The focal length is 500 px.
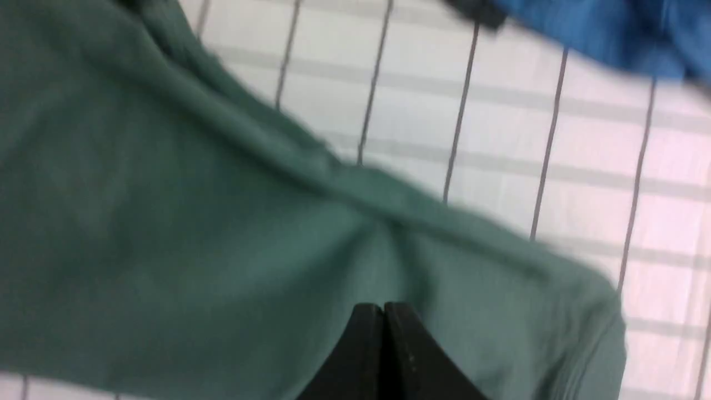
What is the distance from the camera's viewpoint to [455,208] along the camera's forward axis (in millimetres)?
276

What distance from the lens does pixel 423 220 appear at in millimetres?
276

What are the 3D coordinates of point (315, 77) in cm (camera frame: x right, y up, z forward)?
(-2.9, 7.4, 28.2)

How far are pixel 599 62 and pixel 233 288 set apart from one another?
0.239 meters

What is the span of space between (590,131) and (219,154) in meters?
0.206

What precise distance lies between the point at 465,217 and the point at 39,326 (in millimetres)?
233

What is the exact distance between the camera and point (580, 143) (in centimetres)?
28.0

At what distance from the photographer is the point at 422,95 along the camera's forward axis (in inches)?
11.10

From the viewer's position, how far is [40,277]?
0.270m

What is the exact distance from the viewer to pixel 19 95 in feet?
0.898

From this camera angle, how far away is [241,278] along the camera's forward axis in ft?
0.890

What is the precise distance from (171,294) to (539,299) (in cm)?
19.6

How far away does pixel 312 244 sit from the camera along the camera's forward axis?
0.274 m

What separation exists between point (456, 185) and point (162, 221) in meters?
0.162

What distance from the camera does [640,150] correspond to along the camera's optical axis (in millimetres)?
279

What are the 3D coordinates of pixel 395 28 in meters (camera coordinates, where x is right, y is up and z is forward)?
(0.016, 0.103, 0.287)

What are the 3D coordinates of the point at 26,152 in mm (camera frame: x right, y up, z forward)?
(-185, 31, 276)

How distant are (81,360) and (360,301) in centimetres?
14.9
